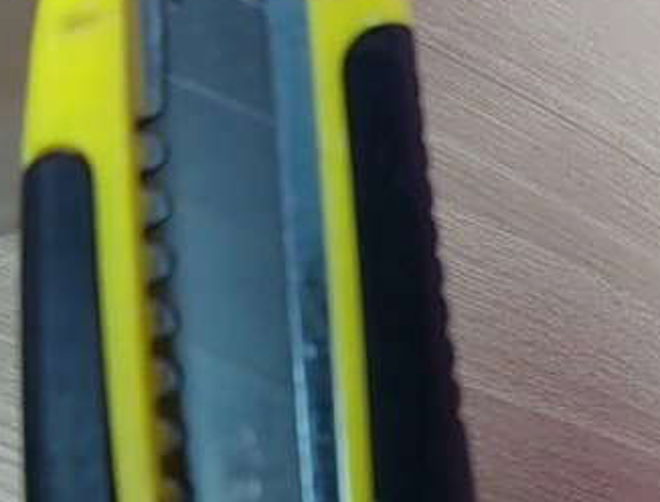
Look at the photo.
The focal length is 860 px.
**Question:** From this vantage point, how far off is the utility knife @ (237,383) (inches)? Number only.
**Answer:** 2.4

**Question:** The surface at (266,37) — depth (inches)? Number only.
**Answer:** 2.6

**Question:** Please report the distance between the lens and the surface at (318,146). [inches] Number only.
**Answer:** 2.5

